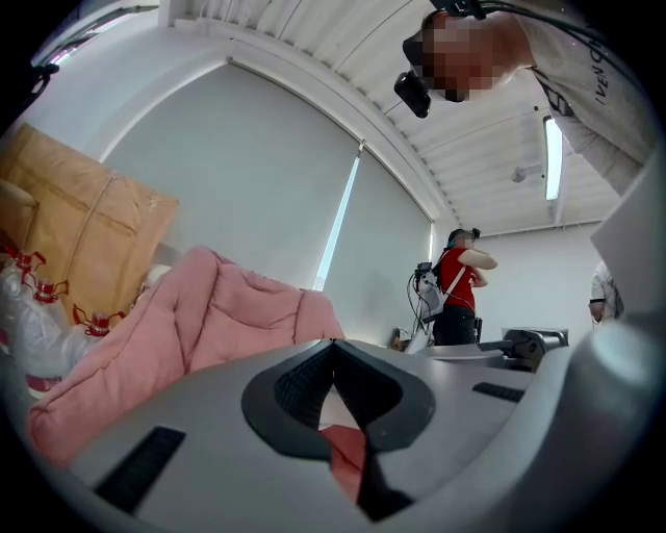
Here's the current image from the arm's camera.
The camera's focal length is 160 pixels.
Comparing how far the spot at pixel 254,202 and the spot at pixel 418,158 are from the camera, the nearer is the spot at pixel 254,202.
Along the camera's viewing axis, the spot at pixel 218,167 is 73.0 cm out.
The spot at pixel 299,162 is farther from the camera than the spot at pixel 216,309 by 60.5 cm.
The spot at pixel 290,289 is at a depth of 66.1 cm.
The range from the camera to the spot at pixel 384,141 is 143.9 cm.
